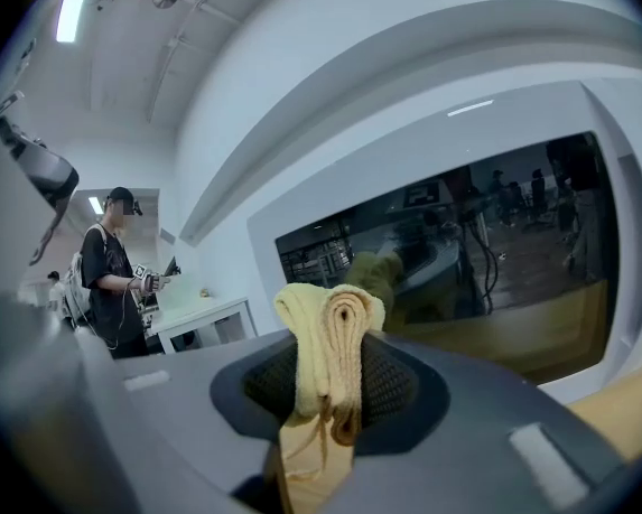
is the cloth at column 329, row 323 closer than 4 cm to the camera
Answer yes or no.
no
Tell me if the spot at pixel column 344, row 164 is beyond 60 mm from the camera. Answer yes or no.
yes
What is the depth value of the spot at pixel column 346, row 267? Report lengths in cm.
12.7 cm
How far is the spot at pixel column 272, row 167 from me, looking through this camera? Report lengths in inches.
30.1 in
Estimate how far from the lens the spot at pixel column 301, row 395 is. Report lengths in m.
0.082 m
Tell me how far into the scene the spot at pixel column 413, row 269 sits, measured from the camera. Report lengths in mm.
101 mm
